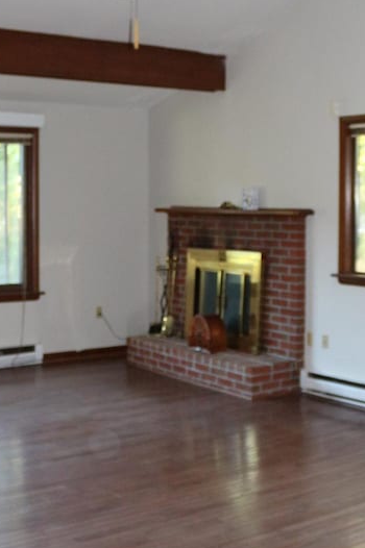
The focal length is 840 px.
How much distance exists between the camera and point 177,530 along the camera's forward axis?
3890mm

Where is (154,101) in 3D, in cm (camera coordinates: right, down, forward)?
(-27, -166, 802)

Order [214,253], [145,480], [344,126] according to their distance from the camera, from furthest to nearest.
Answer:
1. [214,253]
2. [344,126]
3. [145,480]

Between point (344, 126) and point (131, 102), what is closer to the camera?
point (344, 126)

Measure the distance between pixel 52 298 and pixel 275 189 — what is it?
2335mm

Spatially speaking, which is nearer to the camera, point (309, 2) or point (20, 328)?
point (309, 2)

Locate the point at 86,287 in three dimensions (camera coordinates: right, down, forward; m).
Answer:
(-0.91, 0.12, 7.93)

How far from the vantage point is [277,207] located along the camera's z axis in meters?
6.76

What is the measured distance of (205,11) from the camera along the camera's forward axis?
6.29 metres

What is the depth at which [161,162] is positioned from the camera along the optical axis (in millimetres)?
8088

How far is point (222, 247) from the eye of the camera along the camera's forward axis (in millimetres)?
7260

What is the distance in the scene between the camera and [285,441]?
5293mm

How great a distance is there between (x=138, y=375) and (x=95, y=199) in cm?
179

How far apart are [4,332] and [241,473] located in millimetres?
3396

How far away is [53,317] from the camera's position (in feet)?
25.4

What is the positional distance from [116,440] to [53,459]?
510mm

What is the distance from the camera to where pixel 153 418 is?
19.0 ft

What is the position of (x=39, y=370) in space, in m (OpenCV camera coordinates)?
(-1.24, 0.83, 7.36)

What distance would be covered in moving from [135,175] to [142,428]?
3.33 m

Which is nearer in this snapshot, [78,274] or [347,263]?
[347,263]

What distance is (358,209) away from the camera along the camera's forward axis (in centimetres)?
620

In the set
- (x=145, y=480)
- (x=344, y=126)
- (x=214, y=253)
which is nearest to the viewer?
(x=145, y=480)

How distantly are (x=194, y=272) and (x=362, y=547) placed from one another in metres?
3.97
